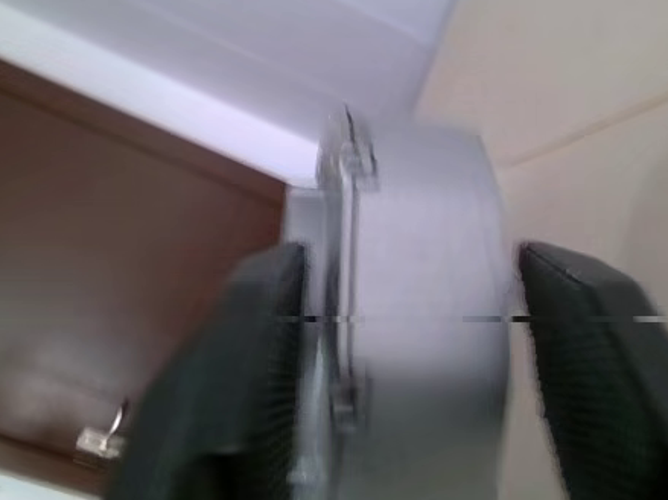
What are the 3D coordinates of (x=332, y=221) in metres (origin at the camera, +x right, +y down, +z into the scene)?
(0.000, -0.005, 0.098)

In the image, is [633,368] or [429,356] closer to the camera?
[633,368]

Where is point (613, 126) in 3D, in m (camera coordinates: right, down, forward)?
(0.134, -0.059, 0.278)

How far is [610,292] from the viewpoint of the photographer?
0.075 meters

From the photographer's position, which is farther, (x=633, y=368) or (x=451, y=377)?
(x=451, y=377)

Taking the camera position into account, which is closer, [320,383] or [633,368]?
[633,368]

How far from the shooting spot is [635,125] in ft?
0.855

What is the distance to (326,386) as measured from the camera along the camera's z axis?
86mm

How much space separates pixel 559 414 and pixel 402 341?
0.074ft

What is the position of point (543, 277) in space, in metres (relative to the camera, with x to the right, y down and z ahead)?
(0.030, 0.004, 0.086)

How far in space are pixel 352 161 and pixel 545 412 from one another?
49 millimetres

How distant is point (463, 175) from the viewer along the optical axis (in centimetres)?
10.2

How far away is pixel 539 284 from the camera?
8.7 centimetres

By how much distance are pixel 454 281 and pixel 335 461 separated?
3.1 cm

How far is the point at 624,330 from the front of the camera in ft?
0.224

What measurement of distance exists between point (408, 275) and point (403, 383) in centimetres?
1.6

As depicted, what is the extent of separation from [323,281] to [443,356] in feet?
0.070

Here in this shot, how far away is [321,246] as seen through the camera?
9.8cm

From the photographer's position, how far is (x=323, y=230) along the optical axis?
10.0cm

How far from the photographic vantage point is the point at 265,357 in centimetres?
6.8
